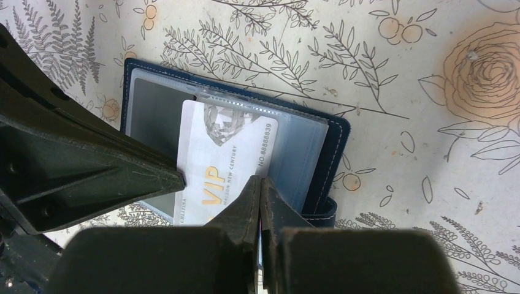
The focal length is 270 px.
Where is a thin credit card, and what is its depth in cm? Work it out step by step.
Position in the image: (226, 135)
Edges: (177, 162), (267, 172)
Size in the image = √((267 − 177)² + (172 − 162)²) = 91 px
True size ≈ 5.5 cm
Depth = focal length × true size / size in the image = 270 × 5.5 / 91 = 16.3 cm
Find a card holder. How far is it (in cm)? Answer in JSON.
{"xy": [150, 116], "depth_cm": 17.4}
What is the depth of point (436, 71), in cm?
11.8
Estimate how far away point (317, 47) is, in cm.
13.8
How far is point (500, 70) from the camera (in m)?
0.110
